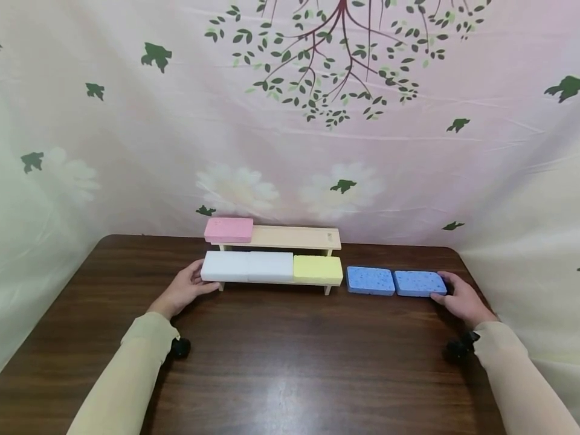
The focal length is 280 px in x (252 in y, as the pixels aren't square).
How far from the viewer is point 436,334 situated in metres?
0.60

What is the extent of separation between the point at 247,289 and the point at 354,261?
0.946 feet

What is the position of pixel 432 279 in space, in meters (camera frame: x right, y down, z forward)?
(0.344, 0.167, 0.679)

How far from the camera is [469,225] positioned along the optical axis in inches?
28.03

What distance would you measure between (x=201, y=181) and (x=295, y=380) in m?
0.47

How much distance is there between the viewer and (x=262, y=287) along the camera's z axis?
679 millimetres

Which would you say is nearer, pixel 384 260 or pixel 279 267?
pixel 279 267

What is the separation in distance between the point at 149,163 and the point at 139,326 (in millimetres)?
344

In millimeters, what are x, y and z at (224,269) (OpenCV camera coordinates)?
(-142, 127, 606)

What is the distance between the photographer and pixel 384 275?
0.68 meters

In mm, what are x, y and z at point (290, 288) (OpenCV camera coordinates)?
(0, 192, 681)

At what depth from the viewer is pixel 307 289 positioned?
0.69 meters

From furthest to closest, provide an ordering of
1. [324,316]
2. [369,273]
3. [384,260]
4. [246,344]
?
[384,260], [369,273], [324,316], [246,344]

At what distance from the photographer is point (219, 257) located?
0.63 m

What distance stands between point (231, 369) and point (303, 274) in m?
0.24

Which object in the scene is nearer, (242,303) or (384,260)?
(242,303)

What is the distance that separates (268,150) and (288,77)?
5.48 inches

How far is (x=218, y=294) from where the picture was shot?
0.66 meters

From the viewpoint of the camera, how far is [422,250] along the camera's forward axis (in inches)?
31.65

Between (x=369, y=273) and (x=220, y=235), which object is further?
(x=369, y=273)

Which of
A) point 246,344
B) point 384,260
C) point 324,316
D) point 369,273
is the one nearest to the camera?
point 246,344

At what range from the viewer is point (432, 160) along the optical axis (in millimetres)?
562

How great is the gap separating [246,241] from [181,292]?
6.91 inches
